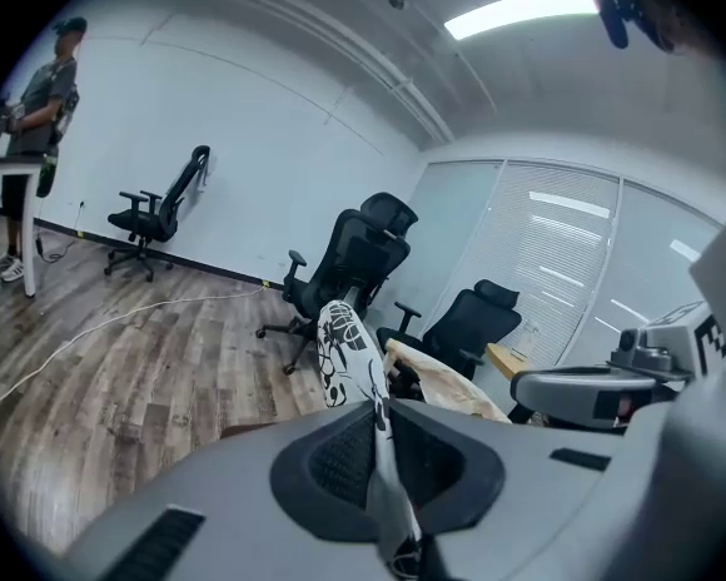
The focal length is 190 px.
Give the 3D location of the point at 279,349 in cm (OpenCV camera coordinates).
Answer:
(-57.8, 40.4, 121.5)

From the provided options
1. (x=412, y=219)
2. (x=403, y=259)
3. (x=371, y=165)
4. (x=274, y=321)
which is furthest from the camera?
(x=371, y=165)

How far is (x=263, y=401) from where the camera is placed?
780 millimetres

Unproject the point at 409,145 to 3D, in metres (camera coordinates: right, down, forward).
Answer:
(0.618, -2.018, 2.243)

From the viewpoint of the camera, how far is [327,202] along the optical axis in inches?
82.48

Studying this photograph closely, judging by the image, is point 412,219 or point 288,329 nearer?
point 412,219

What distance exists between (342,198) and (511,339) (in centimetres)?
220.8

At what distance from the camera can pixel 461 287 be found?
154.0 centimetres

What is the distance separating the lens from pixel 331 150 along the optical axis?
1.888 metres

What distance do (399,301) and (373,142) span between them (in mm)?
1997

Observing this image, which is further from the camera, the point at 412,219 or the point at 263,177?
the point at 263,177

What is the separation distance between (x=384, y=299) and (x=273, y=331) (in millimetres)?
1338

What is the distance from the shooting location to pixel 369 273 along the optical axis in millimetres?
1091

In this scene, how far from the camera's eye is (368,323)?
2412 millimetres

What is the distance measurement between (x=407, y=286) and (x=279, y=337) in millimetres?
1382

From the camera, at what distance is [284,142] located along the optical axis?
5.393 feet

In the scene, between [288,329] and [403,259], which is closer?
[403,259]

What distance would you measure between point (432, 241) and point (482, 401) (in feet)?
6.127

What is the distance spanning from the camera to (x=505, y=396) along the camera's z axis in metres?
0.999

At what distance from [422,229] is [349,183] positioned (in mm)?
1021

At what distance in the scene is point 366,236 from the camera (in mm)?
951

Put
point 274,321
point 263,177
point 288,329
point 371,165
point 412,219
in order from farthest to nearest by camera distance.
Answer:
point 371,165
point 263,177
point 274,321
point 288,329
point 412,219

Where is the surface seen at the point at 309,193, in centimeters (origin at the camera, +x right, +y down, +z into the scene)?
(-59.8, -108.7, 197.8)
